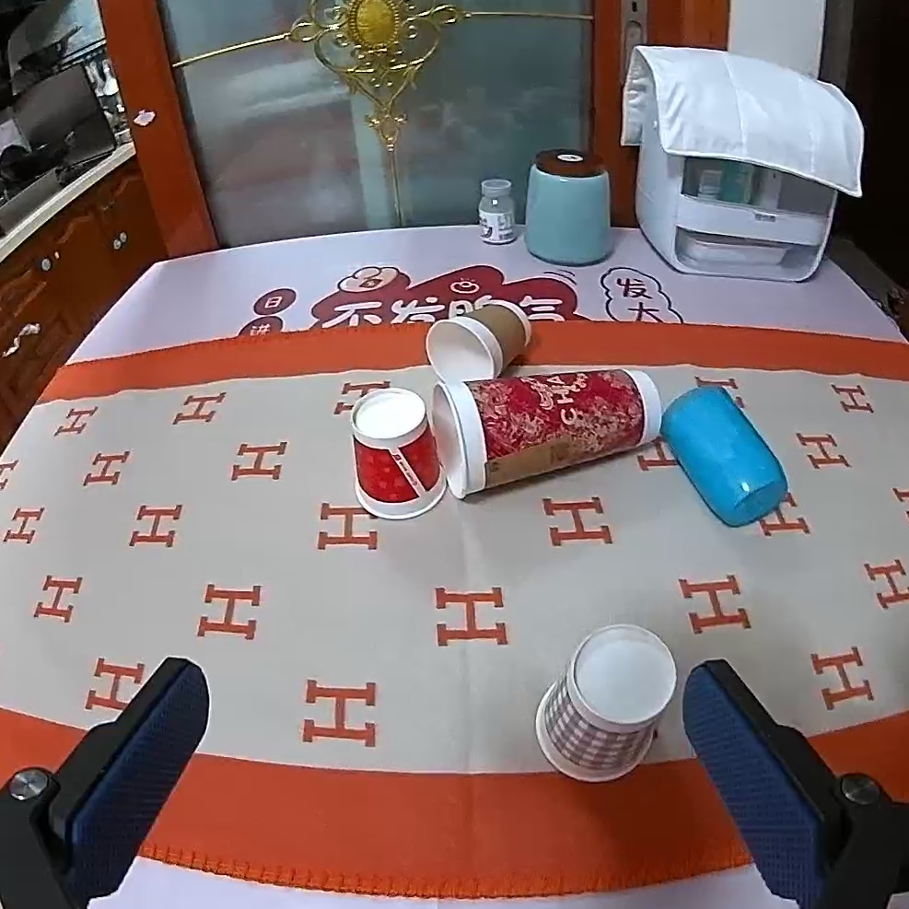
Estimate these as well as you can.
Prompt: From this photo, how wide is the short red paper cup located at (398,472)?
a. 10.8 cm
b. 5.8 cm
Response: b

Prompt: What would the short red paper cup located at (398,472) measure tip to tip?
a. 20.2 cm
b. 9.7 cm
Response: b

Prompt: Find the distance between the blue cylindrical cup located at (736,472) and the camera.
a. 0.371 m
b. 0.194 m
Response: a

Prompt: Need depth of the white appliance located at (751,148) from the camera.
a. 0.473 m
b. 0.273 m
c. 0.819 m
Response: a

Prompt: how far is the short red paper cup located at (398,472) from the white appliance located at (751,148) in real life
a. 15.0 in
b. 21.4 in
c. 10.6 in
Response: b

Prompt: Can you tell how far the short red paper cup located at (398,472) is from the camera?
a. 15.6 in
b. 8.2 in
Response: a

